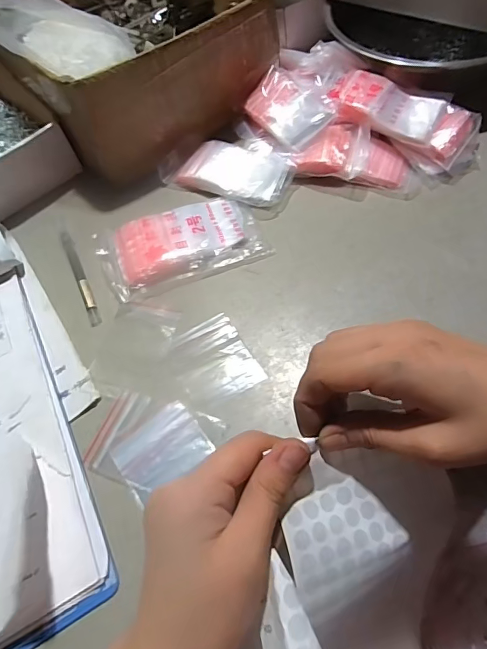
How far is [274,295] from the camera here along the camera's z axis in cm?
37.4

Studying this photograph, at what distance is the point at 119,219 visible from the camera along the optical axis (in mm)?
441

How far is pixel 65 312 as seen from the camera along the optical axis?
0.394 m

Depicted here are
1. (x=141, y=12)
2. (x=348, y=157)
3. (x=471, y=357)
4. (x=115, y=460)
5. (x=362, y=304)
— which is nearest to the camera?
(x=471, y=357)

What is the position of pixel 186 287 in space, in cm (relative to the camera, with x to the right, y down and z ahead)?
(-5.1, -3.5, 39.3)

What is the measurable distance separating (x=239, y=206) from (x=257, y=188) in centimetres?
2.6

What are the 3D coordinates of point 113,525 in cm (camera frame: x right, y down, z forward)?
(-8.6, 13.2, 30.8)

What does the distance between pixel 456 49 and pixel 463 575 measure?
58.7cm

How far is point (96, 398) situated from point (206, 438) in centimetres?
9.6

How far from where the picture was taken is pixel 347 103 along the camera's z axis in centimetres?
41.2

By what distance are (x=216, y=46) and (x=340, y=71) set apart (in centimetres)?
13.8

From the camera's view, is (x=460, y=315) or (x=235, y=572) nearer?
(x=235, y=572)

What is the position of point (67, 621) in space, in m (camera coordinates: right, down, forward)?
(-0.106, 0.179, 0.288)

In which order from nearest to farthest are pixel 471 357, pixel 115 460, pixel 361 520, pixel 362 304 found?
1. pixel 471 357
2. pixel 361 520
3. pixel 115 460
4. pixel 362 304

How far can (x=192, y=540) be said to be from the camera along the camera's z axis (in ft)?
0.723

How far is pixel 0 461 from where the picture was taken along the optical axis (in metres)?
0.332

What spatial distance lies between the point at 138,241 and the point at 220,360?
0.141 meters

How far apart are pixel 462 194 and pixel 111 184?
1.215 ft

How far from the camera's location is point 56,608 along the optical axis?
289mm

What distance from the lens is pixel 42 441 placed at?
336 mm

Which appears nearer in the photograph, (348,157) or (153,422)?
(153,422)

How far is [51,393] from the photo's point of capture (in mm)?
357

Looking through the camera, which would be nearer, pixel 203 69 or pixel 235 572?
pixel 235 572
